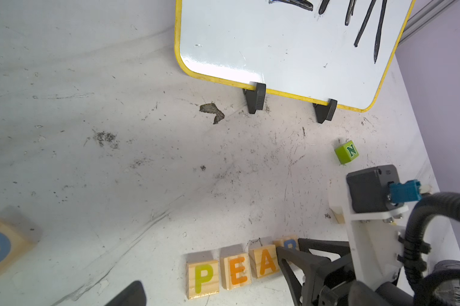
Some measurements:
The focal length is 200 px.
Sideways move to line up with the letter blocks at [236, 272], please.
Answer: 0.014m to the left.
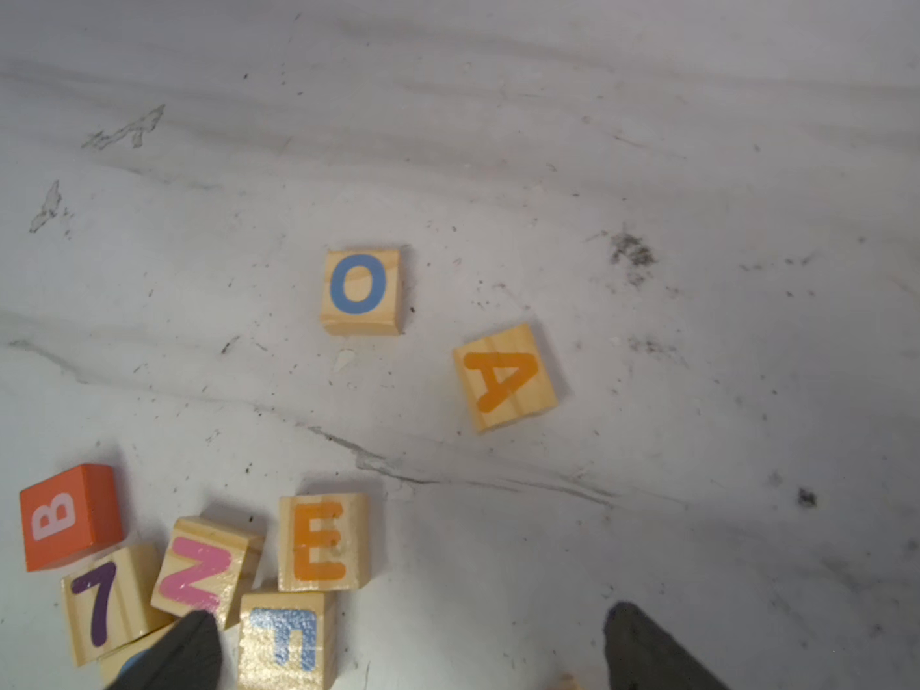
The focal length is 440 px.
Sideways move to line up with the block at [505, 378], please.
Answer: 0.034m to the right.
